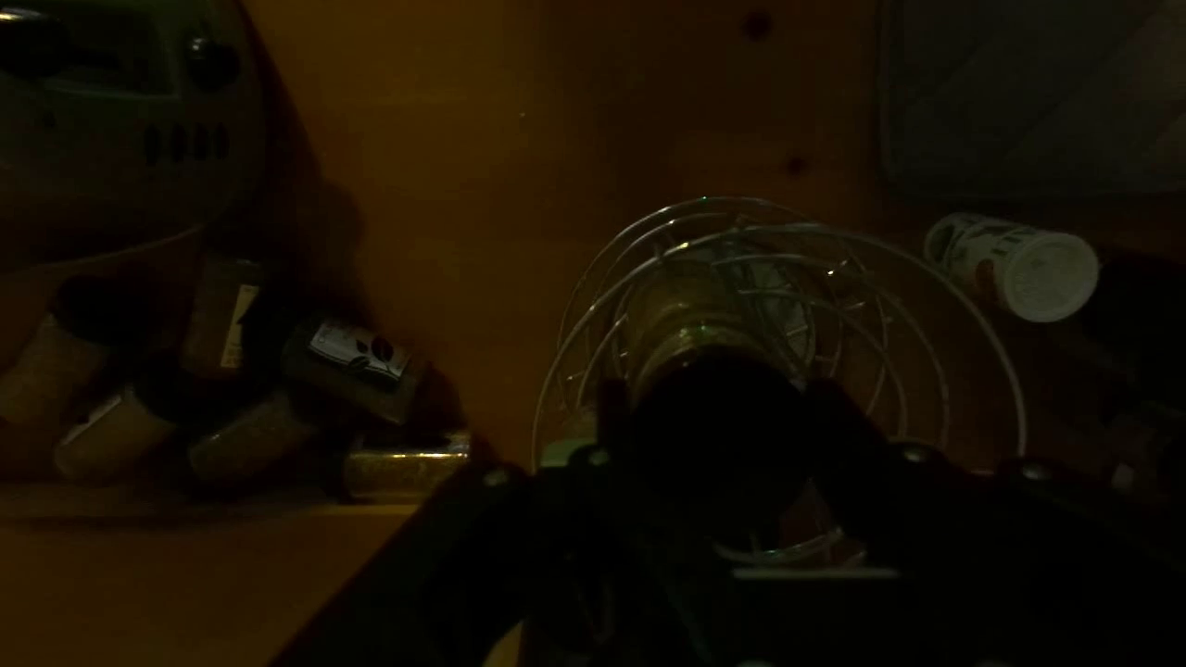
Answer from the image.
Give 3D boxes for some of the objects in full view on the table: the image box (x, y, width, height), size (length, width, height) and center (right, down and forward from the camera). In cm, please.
1. white plastic container: [924, 213, 175, 109]; [4.2, 3.9, 9.2]; [20.7, -4.0, 35.1] cm

